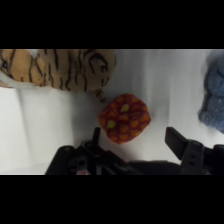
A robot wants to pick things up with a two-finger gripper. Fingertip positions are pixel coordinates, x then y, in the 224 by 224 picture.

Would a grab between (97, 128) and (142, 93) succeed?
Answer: Yes

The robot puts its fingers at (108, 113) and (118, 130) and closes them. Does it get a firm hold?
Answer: No

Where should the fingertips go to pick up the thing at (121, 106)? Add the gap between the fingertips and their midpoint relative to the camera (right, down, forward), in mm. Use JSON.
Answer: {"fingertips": [[102, 135], [146, 98]], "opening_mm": 84, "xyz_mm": [17, 5, 177]}

